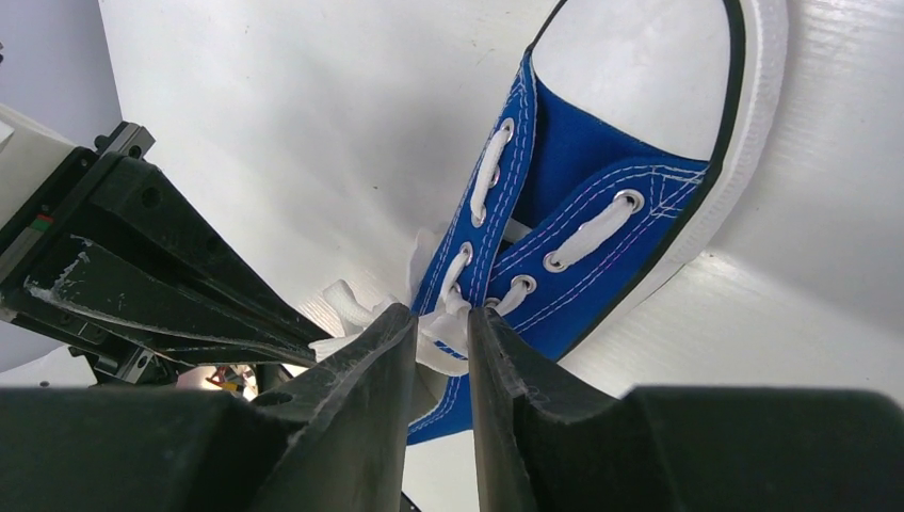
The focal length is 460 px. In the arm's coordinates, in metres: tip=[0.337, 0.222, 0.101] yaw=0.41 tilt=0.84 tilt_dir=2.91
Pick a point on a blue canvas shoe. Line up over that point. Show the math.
Blue canvas shoe: pixel (616, 164)
Spot straight below the gripper: (510, 271)
Gap right in the picture ≈ 0.030 m
Gap up in the picture ≈ 0.044 m
Picture right, in the arm's axes = (cos(yaw), sin(yaw)) = (cos(0.41), sin(0.41)) = (0.917, 0.399)
Picture up, in the arm's axes = (-sin(yaw), cos(yaw)) = (-0.399, 0.917)
Move = gap right · picture right + gap up · picture up = 0.030 · (0.917, 0.399) + 0.044 · (-0.399, 0.917) = (0.010, 0.052) m
Goal = tip + move = (0.337, 0.222) + (0.010, 0.052) = (0.347, 0.274) m
Distance to move = √(0.010² + 0.052²) = 0.053 m
Already lined up (within 0.02 m)? 0.053 ≥ 0.02, so no
